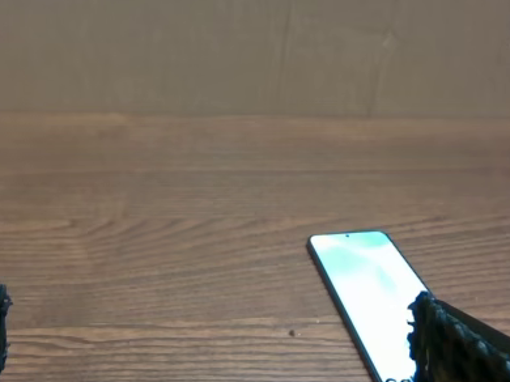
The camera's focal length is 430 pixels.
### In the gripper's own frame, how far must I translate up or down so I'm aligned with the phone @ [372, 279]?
15.4 centimetres down.

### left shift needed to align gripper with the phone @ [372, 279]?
No.

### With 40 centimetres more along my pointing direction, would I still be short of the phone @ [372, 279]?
No.

